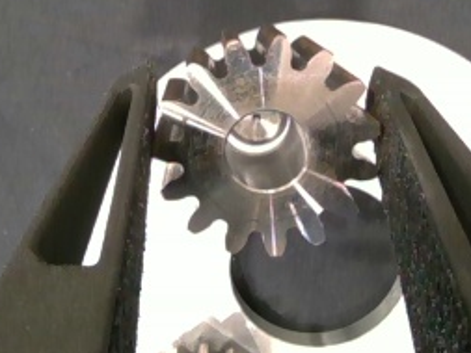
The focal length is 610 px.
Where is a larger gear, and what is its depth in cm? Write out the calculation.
Pixel: (267, 88)
Opposite edges: (258, 233), (276, 30)
Size in the image = √((276 − 258)² + (233 − 30)²) = 204 px
Actual size ≈ 4.0 cm
Depth = focal length × actual size / size in the image = 610 × 4.0 / 204 = 12.0 cm
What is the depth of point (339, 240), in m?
0.176
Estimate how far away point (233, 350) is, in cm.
17.4
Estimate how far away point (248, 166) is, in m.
0.116
